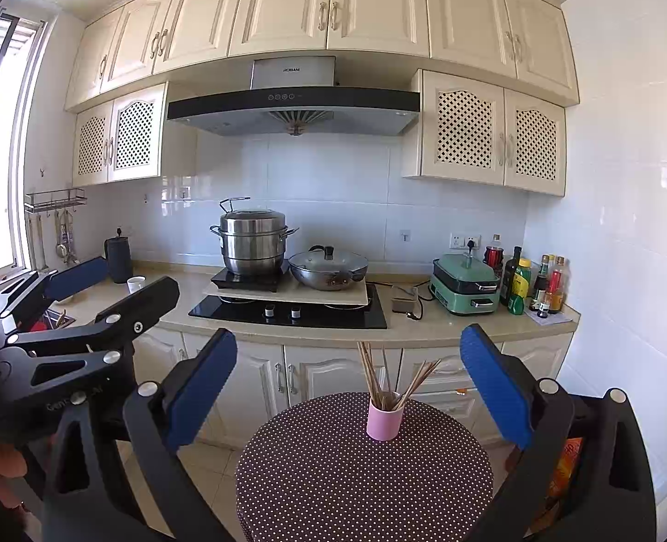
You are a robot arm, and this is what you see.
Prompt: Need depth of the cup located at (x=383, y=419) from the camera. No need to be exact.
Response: 58 cm

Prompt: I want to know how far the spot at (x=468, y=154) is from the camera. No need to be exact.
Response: 96 cm

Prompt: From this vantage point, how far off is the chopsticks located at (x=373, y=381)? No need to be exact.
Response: 64 cm

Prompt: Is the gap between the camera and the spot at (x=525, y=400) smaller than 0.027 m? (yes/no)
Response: no

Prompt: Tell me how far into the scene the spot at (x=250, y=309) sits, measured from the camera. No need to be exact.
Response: 110 cm

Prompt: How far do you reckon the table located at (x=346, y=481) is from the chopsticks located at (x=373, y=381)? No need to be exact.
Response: 25 cm

